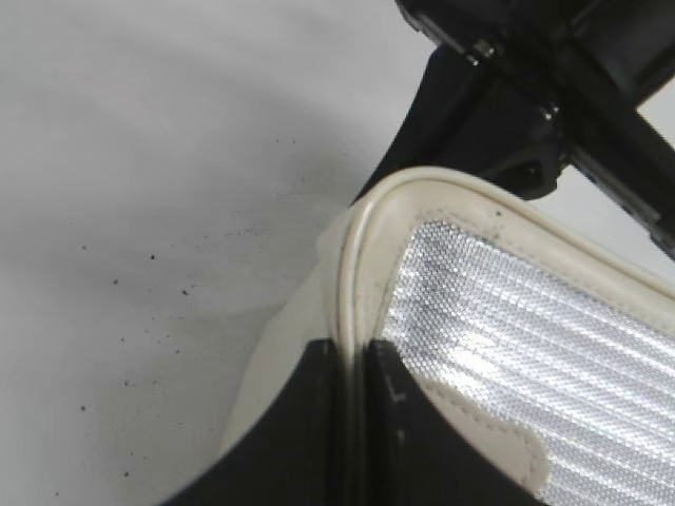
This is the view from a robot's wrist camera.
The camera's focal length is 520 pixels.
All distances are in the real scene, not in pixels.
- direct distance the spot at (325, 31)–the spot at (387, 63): 0.038 m
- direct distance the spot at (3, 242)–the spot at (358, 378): 0.192 m
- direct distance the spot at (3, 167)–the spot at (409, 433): 0.228 m
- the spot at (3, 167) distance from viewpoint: 0.230 m
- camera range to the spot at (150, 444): 0.225 m
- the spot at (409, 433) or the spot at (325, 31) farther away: the spot at (325, 31)
